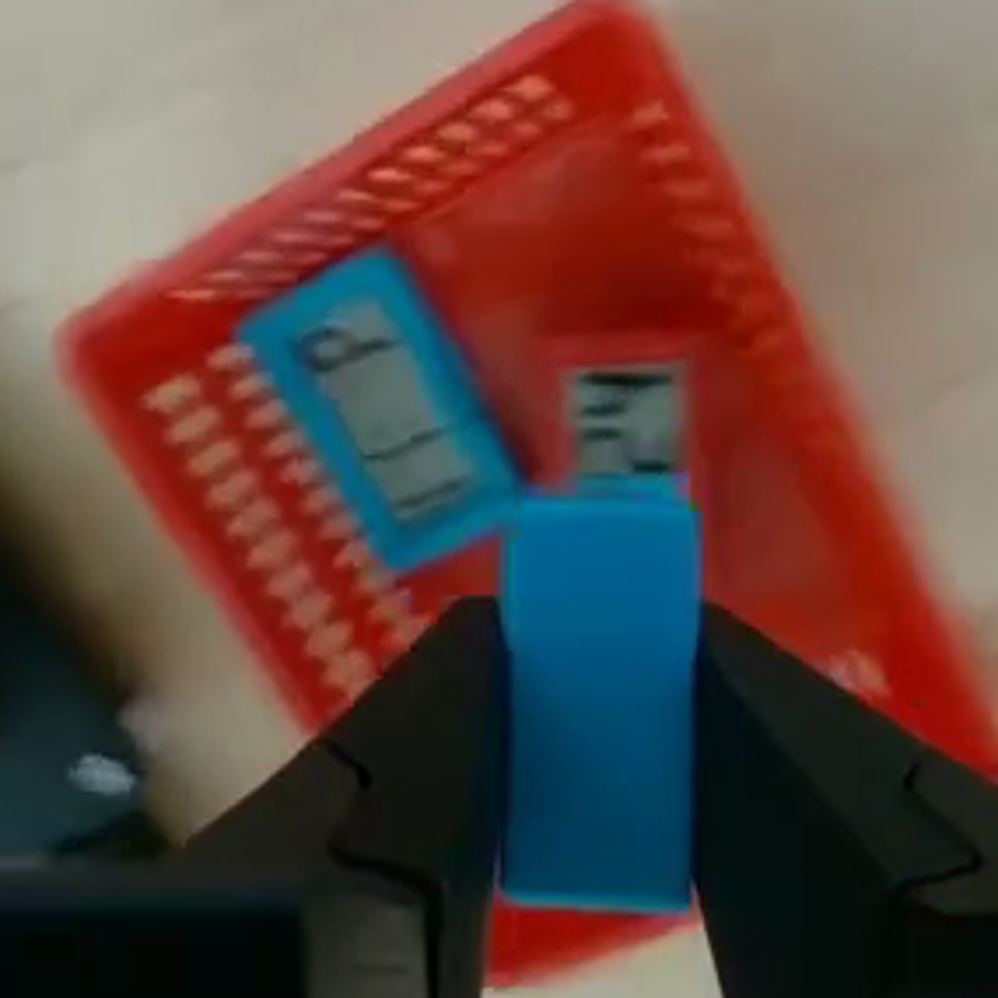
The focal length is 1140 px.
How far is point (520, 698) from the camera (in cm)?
9.4
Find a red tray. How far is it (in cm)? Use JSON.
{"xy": [541, 183], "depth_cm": 22.7}
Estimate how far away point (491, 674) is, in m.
0.088
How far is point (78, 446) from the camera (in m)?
0.263
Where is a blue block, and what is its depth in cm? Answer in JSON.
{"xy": [600, 548], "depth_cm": 9.3}
